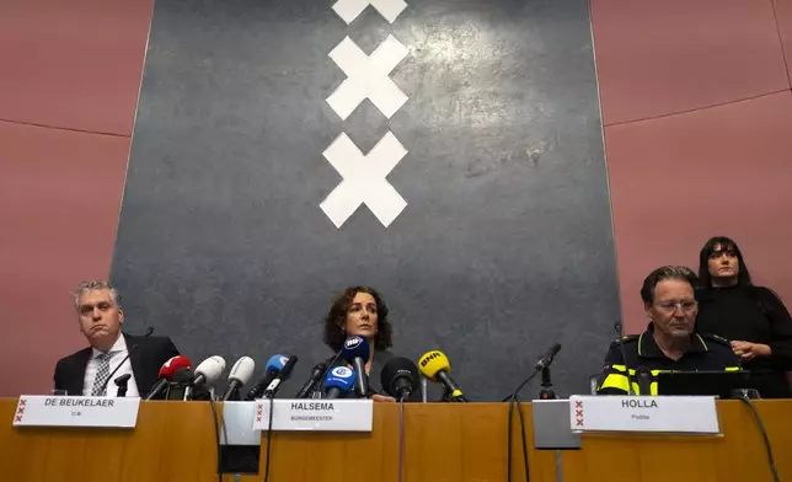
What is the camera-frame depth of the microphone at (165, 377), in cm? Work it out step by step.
Edges: (187, 356), (146, 399)
True size parallel to the image plane ≈ 17.9 cm
Size in pixels = √((187 - 146)² + (399 - 356)²) = 59 px
Focal length ≈ 620 px
Depth = focal length × true size / size in pixels = 620 × 17.9 / 59 = 188.1 cm
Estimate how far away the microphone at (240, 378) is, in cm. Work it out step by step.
Edges: (248, 356), (226, 400)
True size parallel to the image plane ≈ 15.0 cm
Size in pixels = √((248 - 226)² + (400 - 356)²) = 49 px
Depth = focal length × true size / size in pixels = 620 × 15.0 / 49 = 189.8 cm
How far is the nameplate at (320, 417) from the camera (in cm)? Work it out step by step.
Edges: (253, 414), (373, 415)
True size parallel to the image plane ≈ 29.2 cm
Size in pixels = √((373 - 253)² + (415 - 414)²) = 120 px
Depth = focal length × true size / size in pixels = 620 × 29.2 / 120 = 150.9 cm
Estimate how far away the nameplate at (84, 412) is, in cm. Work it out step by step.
Edges: (15, 410), (138, 412)
True size parallel to the image plane ≈ 31.8 cm
Size in pixels = √((138 - 15)² + (412 - 410)²) = 123 px
Depth = focal length × true size / size in pixels = 620 × 31.8 / 123 = 160.3 cm
